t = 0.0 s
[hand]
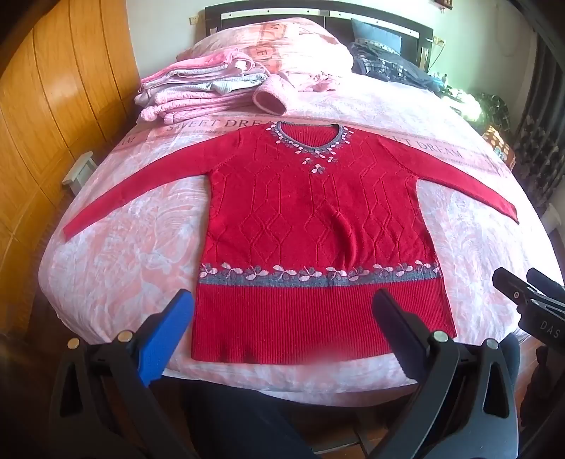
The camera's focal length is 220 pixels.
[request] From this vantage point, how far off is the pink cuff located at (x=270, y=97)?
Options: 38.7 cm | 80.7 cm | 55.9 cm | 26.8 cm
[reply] 55.9 cm
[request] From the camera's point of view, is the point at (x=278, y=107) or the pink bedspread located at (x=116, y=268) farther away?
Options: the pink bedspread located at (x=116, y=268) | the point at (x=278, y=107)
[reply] the point at (x=278, y=107)
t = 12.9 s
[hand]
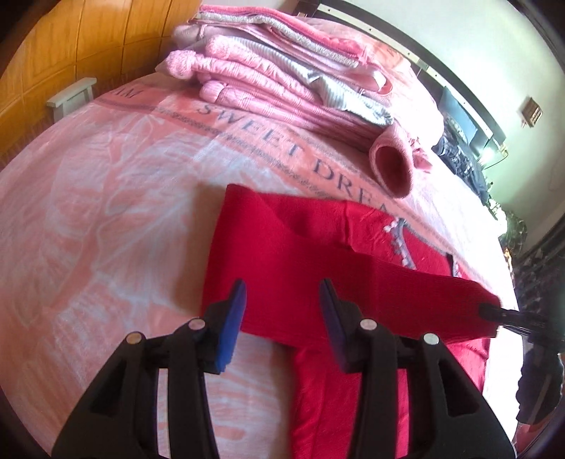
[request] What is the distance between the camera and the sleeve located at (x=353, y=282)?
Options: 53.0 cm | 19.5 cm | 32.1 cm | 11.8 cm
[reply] 19.5 cm
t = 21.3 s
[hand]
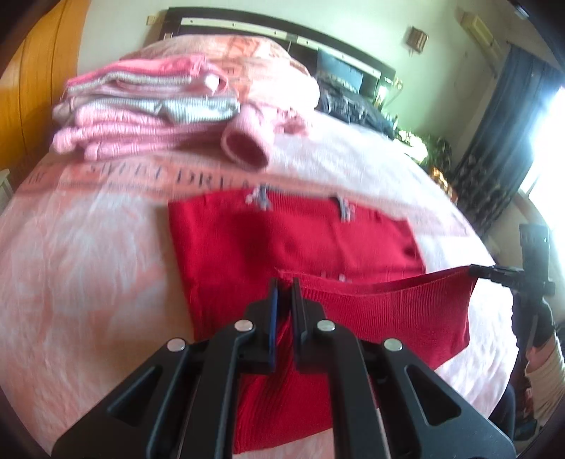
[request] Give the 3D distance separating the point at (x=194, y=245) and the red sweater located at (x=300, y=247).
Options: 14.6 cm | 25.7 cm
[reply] 14.6 cm
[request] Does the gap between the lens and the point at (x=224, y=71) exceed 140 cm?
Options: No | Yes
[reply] No
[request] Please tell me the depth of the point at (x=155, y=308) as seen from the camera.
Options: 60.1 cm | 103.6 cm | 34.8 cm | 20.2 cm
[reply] 20.2 cm
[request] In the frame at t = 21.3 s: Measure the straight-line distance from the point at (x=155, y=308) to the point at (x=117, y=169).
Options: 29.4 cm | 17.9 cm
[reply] 29.4 cm
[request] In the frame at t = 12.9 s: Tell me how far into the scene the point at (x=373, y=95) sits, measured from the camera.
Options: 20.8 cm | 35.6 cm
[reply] 35.6 cm
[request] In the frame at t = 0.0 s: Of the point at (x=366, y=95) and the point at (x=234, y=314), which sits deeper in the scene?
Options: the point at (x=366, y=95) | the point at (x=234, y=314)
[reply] the point at (x=366, y=95)
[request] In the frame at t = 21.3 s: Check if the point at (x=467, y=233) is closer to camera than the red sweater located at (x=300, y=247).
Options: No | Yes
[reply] No
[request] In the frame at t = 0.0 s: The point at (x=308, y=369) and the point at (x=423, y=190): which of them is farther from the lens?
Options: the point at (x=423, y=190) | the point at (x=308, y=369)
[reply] the point at (x=423, y=190)
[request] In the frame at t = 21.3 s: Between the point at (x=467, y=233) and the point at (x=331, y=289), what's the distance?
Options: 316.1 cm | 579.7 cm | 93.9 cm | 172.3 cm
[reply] 93.9 cm
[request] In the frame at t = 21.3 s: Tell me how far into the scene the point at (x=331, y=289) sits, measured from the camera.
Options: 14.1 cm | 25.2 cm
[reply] 14.1 cm
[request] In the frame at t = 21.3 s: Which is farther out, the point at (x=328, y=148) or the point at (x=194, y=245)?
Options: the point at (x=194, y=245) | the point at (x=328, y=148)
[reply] the point at (x=328, y=148)
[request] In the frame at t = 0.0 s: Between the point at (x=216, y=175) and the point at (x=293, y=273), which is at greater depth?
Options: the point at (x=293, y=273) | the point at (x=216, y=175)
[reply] the point at (x=216, y=175)
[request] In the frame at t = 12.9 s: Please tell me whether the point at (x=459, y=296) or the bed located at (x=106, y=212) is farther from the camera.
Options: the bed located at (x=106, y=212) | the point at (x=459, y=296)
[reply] the point at (x=459, y=296)
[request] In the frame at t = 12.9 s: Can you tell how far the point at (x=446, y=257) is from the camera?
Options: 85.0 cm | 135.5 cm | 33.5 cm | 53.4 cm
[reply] 33.5 cm
